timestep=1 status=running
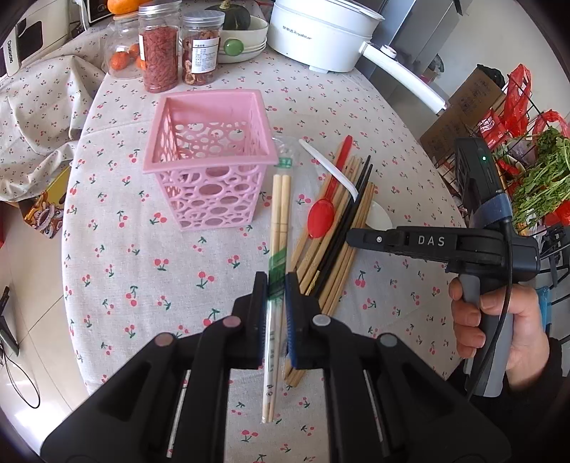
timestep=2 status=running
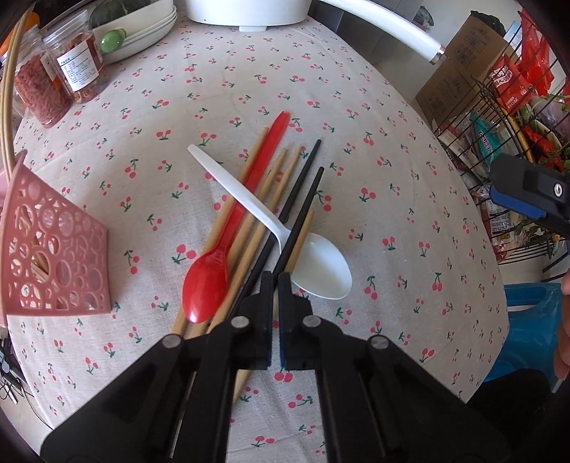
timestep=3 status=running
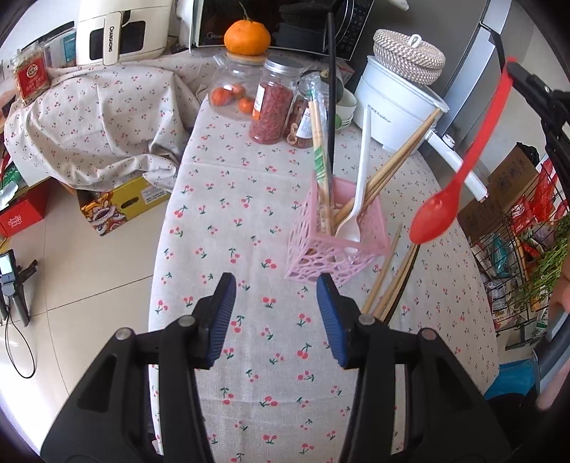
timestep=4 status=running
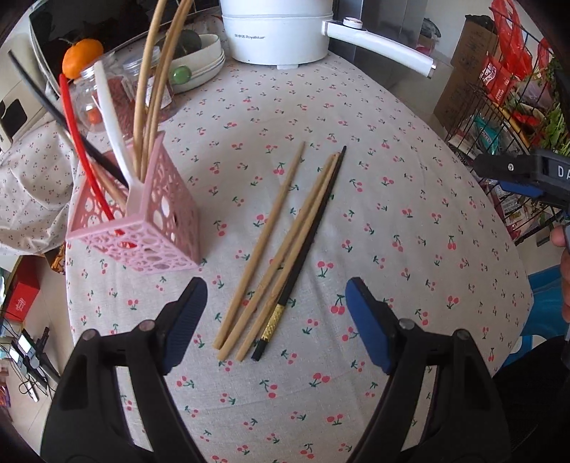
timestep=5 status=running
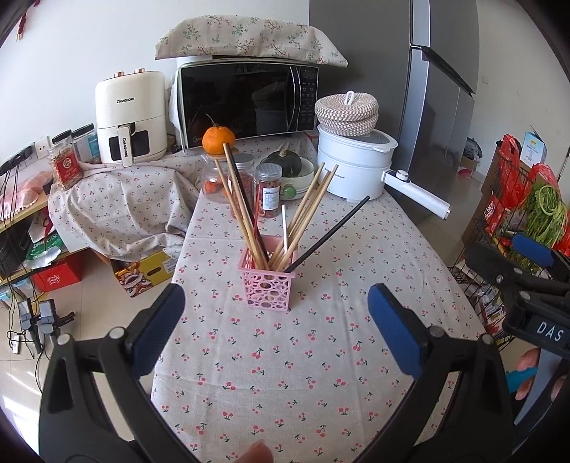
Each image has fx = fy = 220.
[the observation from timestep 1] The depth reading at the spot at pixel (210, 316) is 16.8 cm.
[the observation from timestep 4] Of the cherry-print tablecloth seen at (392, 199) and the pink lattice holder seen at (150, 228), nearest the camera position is the pink lattice holder.
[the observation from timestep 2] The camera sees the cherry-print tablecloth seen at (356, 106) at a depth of 21.0 cm.
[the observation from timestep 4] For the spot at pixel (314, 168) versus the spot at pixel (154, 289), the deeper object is the spot at pixel (314, 168).
